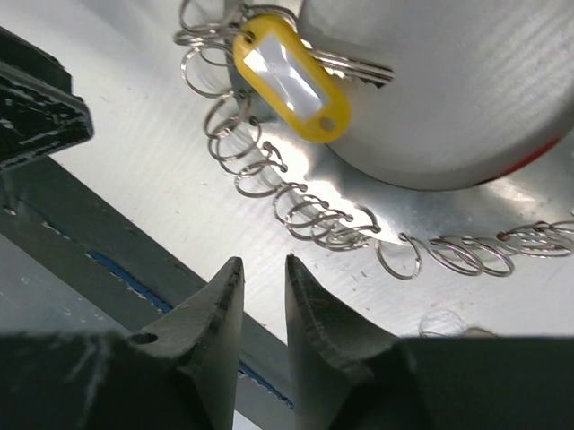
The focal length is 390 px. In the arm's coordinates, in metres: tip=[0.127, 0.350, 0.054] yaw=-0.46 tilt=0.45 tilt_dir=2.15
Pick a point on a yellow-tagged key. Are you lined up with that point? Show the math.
Yellow-tagged key: pixel (275, 63)
Spot straight below the gripper: (296, 209)
Offset right in the image ≈ -0.006 m
Offset up in the image ≈ 0.067 m
Image right, in the arm's axes = (cos(yaw), sin(yaw)) = (cos(-0.46), sin(-0.46)) = (0.896, -0.444)
Image up, in the arm's axes = (-sin(yaw), cos(yaw)) = (0.444, 0.896)
Move = offset right × image right + offset up × image up = -0.006 × (0.896, -0.444) + 0.067 × (0.444, 0.896) = (0.024, 0.063) m
New position = tip + move = (0.127, 0.350) + (0.024, 0.063) = (0.151, 0.413) m
Distance to move = √(0.024² + 0.063²) = 0.067 m
Lined up (within 0.02 m)? 0.067 ≥ 0.02, so no
